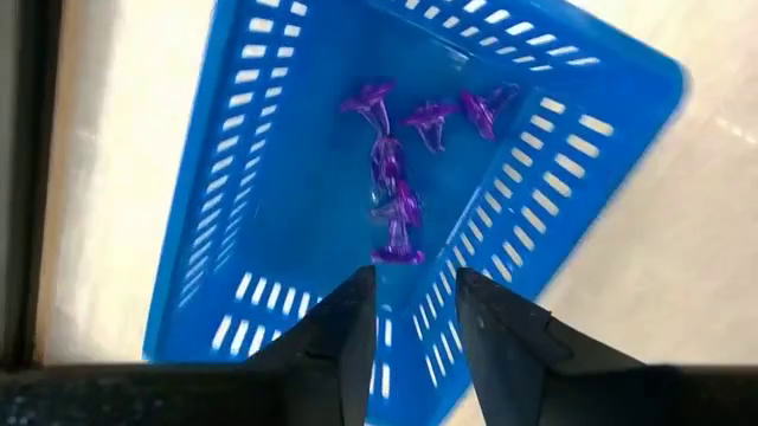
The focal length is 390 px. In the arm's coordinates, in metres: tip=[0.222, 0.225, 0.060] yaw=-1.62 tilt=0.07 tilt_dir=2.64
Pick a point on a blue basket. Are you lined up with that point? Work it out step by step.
Blue basket: at (272, 234)
Going straight down, the gripper lands at: (411, 207)
Error right in the image ≈ -0.060 m
Error up in the image ≈ -0.014 m
Image right, in the arm's axes = (cos(yaw), sin(yaw)) = (cos(-1.62), sin(-1.62)) = (-0.049, -0.999)
Image up, in the arm's axes = (-sin(yaw), cos(yaw)) = (0.999, -0.049)
Move = error right * image right + error up * image up = -0.060 * (-0.049, -0.999) + (-0.014) * (0.999, -0.049) = (-0.011, 0.061) m
New position = tip + move = (0.222, 0.225) + (-0.011, 0.061) = (0.211, 0.286) m
Distance to move = sqrt((-0.011)^2 + 0.061^2) = 0.062 m
Lined up (within 0.02 m)? 0.062 >= 0.02, so no
